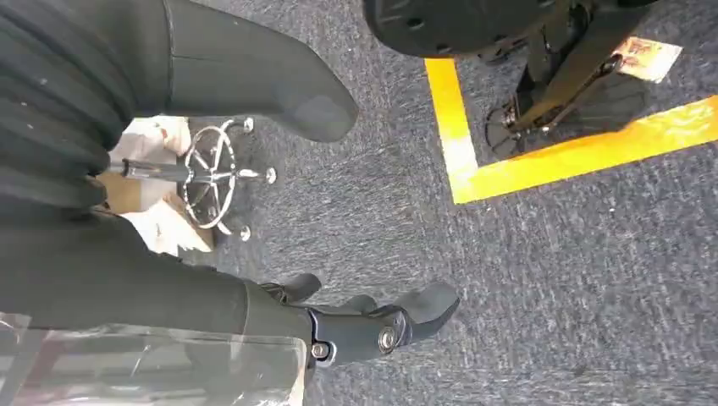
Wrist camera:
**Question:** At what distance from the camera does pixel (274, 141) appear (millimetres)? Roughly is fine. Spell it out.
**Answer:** One thousand seventy millimetres

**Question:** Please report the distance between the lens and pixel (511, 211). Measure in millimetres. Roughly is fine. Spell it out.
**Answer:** Six hundred sixty-five millimetres

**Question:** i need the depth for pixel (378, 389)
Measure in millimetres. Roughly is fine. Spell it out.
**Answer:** Eight hundred twelve millimetres

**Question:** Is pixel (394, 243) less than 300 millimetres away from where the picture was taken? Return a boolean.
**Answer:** False

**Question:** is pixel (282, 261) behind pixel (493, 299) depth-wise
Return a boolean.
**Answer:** True

